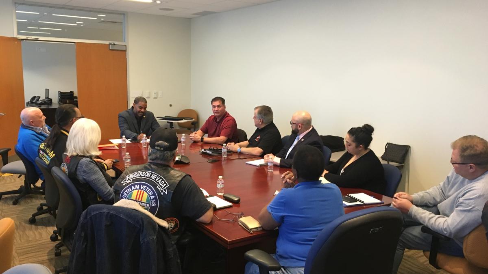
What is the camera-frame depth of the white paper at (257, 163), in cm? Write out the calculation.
Edge pixels: (245, 163), (264, 160)
Physical size across the view ~ 18.8 cm
Size in the image = sqrt((264 - 245)**2 + (163 - 160)**2) = 19 px
Focal length ~ 370 px
Distance = focal length * physical size / size in the image = 370 * 18.8 / 19 = 366.1 cm
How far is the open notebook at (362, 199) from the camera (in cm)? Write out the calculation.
Edge pixels: (343, 204), (381, 200)
Physical size across the view ~ 26.3 cm
Size in the image = sqrt((381 - 343)**2 + (204 - 200)**2) = 38 px
Distance = focal length * physical size / size in the image = 370 * 26.3 / 38 = 256.1 cm
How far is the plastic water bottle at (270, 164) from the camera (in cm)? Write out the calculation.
Edge pixels: (270, 157), (270, 171)
Physical size across the view ~ 13.3 cm
Size in the image = 171 - 157 = 14 px
Distance = focal length * physical size / size in the image = 370 * 13.3 / 14 = 351.5 cm
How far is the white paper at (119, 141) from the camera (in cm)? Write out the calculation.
Edge pixels: (108, 139), (130, 142)
Physical size across the view ~ 29.3 cm
Size in the image = sqrt((130 - 108)**2 + (142 - 139)**2) = 22 px
Distance = focal length * physical size / size in the image = 370 * 29.3 / 22 = 492.8 cm
